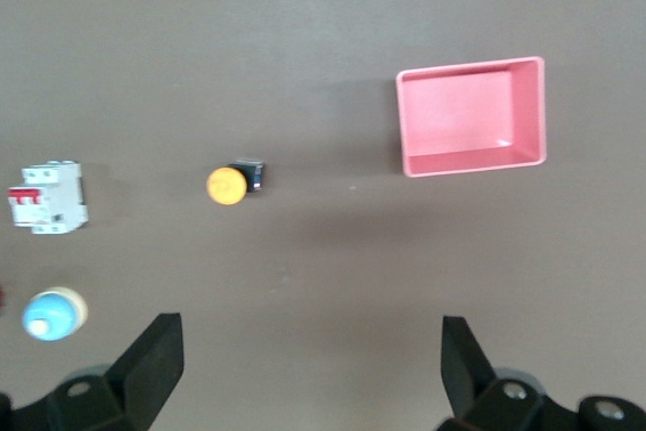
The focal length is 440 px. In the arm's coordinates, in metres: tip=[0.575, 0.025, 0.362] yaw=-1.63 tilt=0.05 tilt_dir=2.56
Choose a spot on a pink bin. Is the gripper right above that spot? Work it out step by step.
Pink bin: at (473, 116)
Spot straight below the gripper: (342, 167)
Gap right in the picture ≈ 0.153 m
Gap up in the picture ≈ 0.058 m
Picture right, in the arm's axes = (cos(yaw), sin(yaw)) = (cos(-1.63), sin(-1.63)) = (-0.059, -0.998)
Picture up, in the arm's axes = (-sin(yaw), cos(yaw)) = (0.998, -0.059)
Move = gap right × picture right + gap up × picture up = 0.153 × (-0.059, -0.998) + 0.058 × (0.998, -0.059) = (0.049, -0.156) m
Target = tip + move = (0.575, 0.025) + (0.049, -0.156) = (0.624, -0.131) m
Length of the move = √(0.049² + (-0.156)²) = 0.164 m
Lined up (within 0.02 m)? 0.164 ≥ 0.02, so no
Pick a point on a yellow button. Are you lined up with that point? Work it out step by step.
Yellow button: at (225, 185)
Spot straight below the gripper: (342, 167)
Gap right in the picture ≈ -0.108 m
Gap up in the picture ≈ 0.002 m
Picture right, in the arm's axes = (cos(yaw), sin(yaw)) = (cos(-1.63), sin(-1.63)) = (-0.059, -0.998)
Picture up, in the arm's axes = (-sin(yaw), cos(yaw)) = (0.998, -0.059)
Move = gap right × picture right + gap up × picture up = -0.108 × (-0.059, -0.998) + 0.002 × (0.998, -0.059) = (0.008, 0.108) m
Target = tip + move = (0.575, 0.025) + (0.008, 0.108) = (0.583, 0.133) m
Length of the move = √(0.008² + 0.108²) = 0.108 m
Lined up (within 0.02 m)? 0.108 ≥ 0.02, so no
